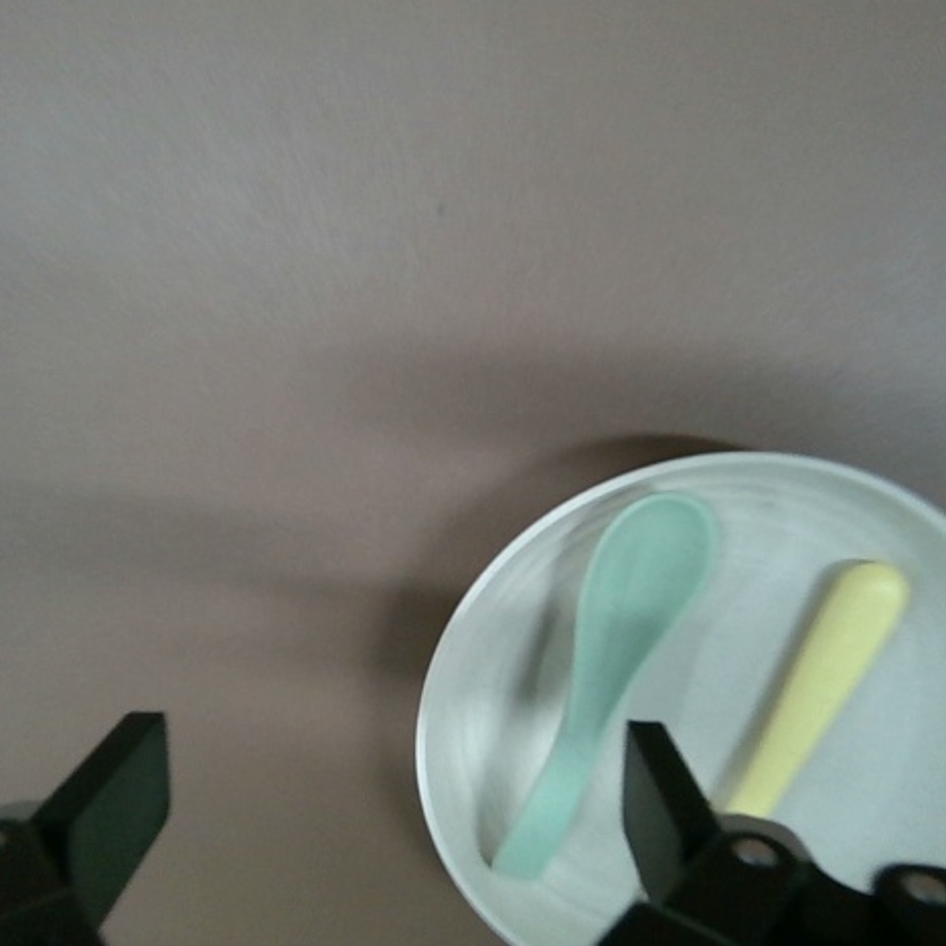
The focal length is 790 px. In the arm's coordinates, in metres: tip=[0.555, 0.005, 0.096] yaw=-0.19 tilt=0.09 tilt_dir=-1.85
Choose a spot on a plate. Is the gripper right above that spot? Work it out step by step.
Plate: pixel (922, 774)
Going straight down, the gripper lands at: (417, 600)
Offset right in the image ≈ 0.176 m
Offset up in the image ≈ -0.068 m
Image right, in the arm's axes = (cos(yaw), sin(yaw)) = (cos(-0.19), sin(-0.19)) = (0.982, -0.189)
Image up, in the arm's axes = (-sin(yaw), cos(yaw)) = (0.189, 0.982)
Move = offset right × image right + offset up × image up = 0.176 × (0.982, -0.189) + (-0.068) × (0.189, 0.982) = (0.160, -0.100) m
New position = tip + move = (0.555, 0.005) + (0.160, -0.100) = (0.715, -0.095) m
Distance to move = √(0.160² + (-0.100)²) = 0.189 m
Lined up (within 0.02 m)? 0.189 ≥ 0.02, so no
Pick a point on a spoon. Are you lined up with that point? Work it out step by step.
Spoon: pixel (859, 610)
Going straight down, the gripper lands at: (417, 600)
Offset right in the image ≈ 0.145 m
Offset up in the image ≈ -0.004 m
Image right, in the arm's axes = (cos(yaw), sin(yaw)) = (cos(-0.19), sin(-0.19)) = (0.982, -0.189)
Image up, in the arm's axes = (-sin(yaw), cos(yaw)) = (0.189, 0.982)
Move = offset right × image right + offset up × image up = 0.145 × (0.982, -0.189) + (-0.004) × (0.189, 0.982) = (0.142, -0.031) m
New position = tip + move = (0.555, 0.005) + (0.142, -0.031) = (0.697, -0.026) m
Distance to move = √(0.142² + (-0.031)²) = 0.145 m
Lined up (within 0.02 m)? 0.145 ≥ 0.02, so no
